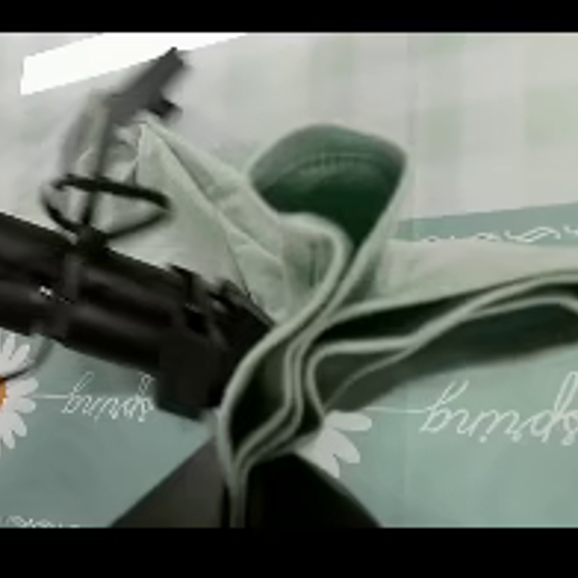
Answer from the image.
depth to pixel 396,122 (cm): 50
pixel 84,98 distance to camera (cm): 64
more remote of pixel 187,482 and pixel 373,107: pixel 373,107
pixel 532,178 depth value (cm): 46
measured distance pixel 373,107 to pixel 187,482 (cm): 41
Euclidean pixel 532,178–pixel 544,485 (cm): 19
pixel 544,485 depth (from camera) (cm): 42
